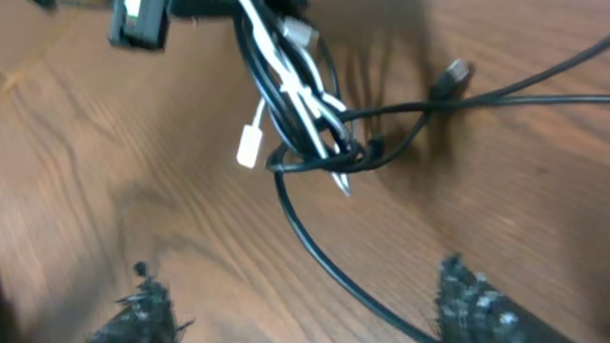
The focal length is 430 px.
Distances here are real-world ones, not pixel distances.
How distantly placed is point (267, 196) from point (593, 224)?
20.5cm

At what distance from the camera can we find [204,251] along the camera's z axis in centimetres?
33.6

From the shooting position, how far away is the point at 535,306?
213 mm

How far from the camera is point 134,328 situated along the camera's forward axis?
0.08m

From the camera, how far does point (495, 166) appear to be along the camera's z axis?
25.5 cm

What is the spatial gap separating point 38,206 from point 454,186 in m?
0.47

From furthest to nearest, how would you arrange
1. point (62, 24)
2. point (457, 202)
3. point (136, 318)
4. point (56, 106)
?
point (62, 24) > point (56, 106) > point (457, 202) > point (136, 318)

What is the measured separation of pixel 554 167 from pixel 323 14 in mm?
248

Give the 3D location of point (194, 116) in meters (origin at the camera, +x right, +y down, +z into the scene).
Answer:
(-0.110, -0.055, 0.426)

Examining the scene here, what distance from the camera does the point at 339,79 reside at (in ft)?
1.15

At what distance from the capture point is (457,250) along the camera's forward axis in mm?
244

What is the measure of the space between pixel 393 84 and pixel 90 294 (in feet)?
1.03

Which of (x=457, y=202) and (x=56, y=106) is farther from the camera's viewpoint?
(x=56, y=106)

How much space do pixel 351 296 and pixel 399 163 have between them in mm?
91

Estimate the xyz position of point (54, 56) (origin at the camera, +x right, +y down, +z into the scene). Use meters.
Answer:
(-0.419, -0.192, 0.700)

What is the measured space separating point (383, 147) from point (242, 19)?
0.12m

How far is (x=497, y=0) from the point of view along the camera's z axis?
0.31 m

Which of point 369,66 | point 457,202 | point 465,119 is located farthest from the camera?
point 369,66

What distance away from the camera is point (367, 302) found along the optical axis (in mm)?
247

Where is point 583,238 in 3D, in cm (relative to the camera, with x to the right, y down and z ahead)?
(13.7, 3.3, 21.7)

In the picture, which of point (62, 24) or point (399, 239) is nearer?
point (399, 239)

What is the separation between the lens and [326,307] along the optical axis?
0.27 meters

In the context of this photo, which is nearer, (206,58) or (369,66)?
(369,66)
